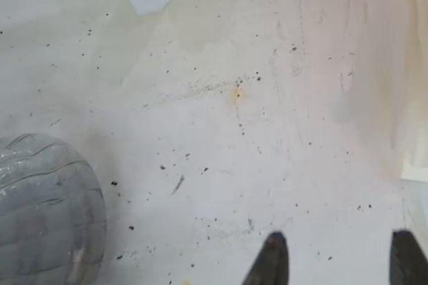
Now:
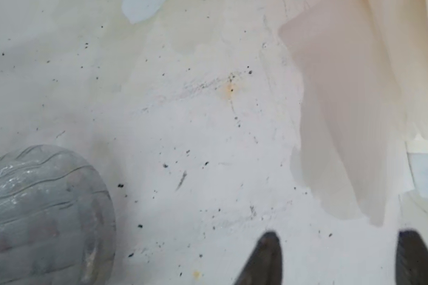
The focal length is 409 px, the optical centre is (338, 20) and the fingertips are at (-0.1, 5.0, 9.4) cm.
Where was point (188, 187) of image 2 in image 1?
[185, 192]
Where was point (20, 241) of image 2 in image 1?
[6, 238]
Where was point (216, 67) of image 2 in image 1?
[223, 70]
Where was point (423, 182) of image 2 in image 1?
out of view
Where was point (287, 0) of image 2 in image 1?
[303, 7]
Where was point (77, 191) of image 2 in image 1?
[68, 186]
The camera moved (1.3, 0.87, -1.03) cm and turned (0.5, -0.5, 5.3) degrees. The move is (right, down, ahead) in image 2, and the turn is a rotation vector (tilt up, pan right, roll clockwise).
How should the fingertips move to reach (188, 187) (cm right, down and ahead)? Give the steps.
In image 1: (185, 192)
Lens distortion: small
With the camera's turn undone = (185, 192) rotated by (-0.5, 0.5, -5.3) degrees = (205, 209)
Shift in y = 209 - 187 = 22 px
Pixels from centre = 209 - 20 = 189 px
Depth = (focal length * move down - pixels from centre * move ahead) / shift = (409 * 0.87 - 189 * (-1.03)) / 22 = (355.83 - (-194.67)) / 22 = 550.5 / 22 = 25.0 cm
Right of the camera ~ -9.1 cm
Down from the camera ~ 9.5 cm
Offset = (right, down, depth) - fingertips = (-9.1, 9.5, 25.0) - (-0.1, 5.0, 9.4) = (-9.0, 4.5, 15.6) cm
Between the fingers? no
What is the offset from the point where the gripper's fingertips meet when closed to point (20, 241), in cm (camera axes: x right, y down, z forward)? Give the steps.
In image 1: (6, 238)
Lens distortion: small
With the camera's turn undone = (6, 238) rotated by (-0.5, 0.5, -5.3) degrees = (32, 271)
Shift in y = 271 - 241 = 30 px
Pixels from centre = 271 - 20 = 251 px
Depth = (focal length * move down - pixels from centre * move ahead) / shift = (409 * 0.87 - 251 * (-1.03)) / 30 = (355.83 - (-258.53)) / 30 = 614.36 / 30 = 20.5 cm
Right of the camera ~ -16.0 cm
Down from the camera ~ 10.3 cm
Offset = (right, down, depth) - fingertips = (-16.0, 10.3, 20.5) - (-0.1, 5.0, 9.4) = (-15.9, 5.3, 11.1) cm
Between the fingers? no
